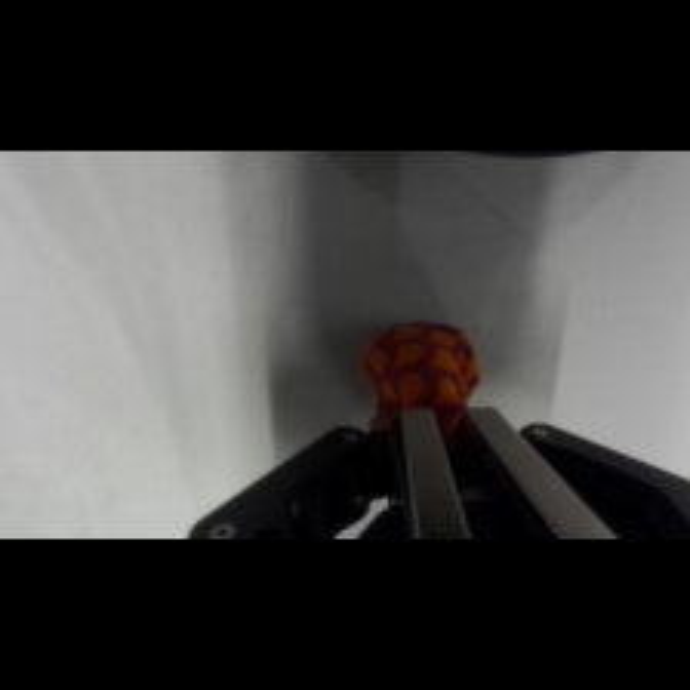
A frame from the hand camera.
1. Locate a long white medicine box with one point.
I don't see the long white medicine box anywhere in the frame.
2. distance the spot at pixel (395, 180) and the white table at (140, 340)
It comes to 12.9 centimeters.
